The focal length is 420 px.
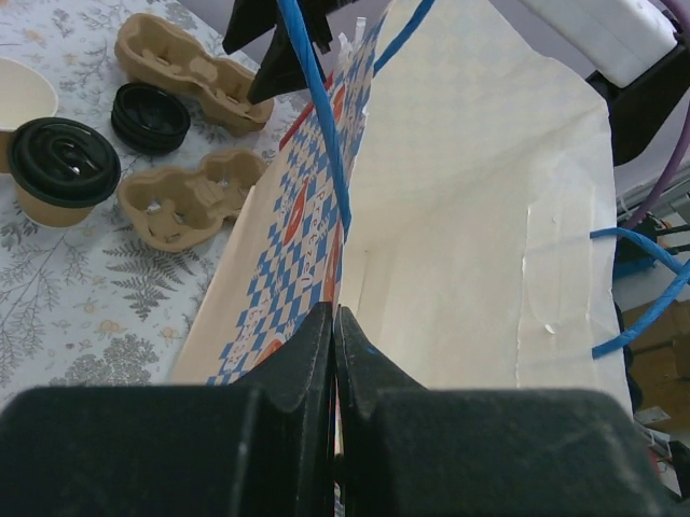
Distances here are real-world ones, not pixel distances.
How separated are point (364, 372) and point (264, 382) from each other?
20 mm

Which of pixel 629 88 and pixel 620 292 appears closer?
pixel 629 88

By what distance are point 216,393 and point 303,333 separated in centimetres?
7.7

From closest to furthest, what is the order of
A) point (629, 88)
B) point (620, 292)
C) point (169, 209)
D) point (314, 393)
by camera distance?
point (314, 393) → point (629, 88) → point (169, 209) → point (620, 292)

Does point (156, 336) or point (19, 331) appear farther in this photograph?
point (156, 336)

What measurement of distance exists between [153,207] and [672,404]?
103.90 inches

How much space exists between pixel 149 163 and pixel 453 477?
58.5cm

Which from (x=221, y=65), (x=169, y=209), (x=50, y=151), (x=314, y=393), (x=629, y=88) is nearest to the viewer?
(x=314, y=393)

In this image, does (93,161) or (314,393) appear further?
(93,161)

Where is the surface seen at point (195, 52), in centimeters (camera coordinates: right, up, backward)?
(-19.7, 29.5, -58.8)

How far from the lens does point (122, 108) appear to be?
0.499 m

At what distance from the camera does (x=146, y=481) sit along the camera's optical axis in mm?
29

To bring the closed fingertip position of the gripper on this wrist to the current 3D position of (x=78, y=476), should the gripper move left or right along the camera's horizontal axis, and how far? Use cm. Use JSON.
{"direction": "left", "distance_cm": 1.7}

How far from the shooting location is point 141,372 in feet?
1.391

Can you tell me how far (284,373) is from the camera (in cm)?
8.4

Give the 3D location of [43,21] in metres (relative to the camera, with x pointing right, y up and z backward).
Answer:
(-0.384, 0.317, -0.548)

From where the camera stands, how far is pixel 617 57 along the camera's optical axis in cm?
38.2

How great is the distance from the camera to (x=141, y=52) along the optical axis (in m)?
0.567

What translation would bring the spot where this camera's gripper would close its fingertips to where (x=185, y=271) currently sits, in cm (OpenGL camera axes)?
(-17.7, 0.7, -35.1)

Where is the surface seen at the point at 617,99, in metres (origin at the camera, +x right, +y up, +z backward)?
(0.266, 0.154, -0.395)

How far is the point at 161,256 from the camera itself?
1.613 ft

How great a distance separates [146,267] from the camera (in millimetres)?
475

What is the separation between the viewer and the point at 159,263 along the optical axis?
487mm

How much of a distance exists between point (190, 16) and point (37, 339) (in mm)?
594

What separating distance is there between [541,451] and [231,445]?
22mm

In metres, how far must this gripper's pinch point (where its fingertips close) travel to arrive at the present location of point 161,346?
0.356

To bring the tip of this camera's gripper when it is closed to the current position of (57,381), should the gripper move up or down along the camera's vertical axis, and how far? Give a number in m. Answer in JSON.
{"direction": "down", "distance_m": 0.091}
